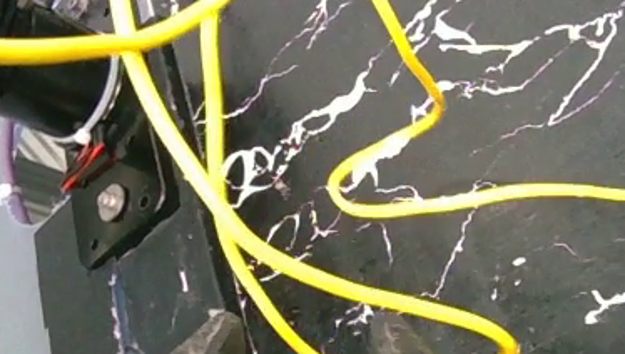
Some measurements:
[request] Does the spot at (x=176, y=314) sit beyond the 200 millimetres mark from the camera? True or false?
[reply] true
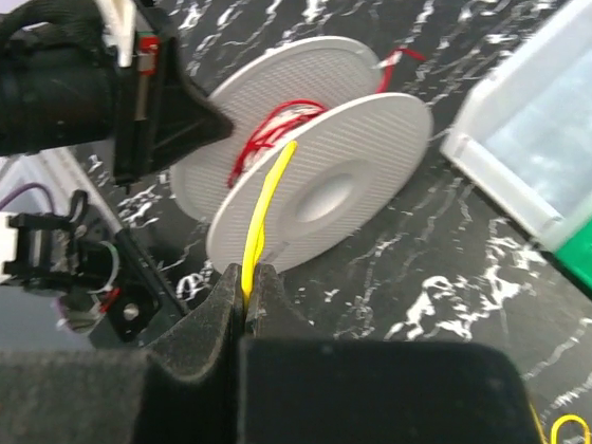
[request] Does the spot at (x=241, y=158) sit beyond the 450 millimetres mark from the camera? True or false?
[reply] false
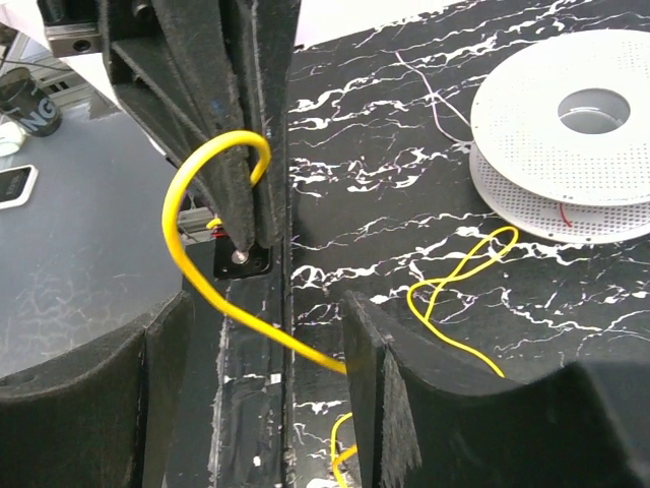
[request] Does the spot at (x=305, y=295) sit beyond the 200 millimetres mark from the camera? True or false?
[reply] true
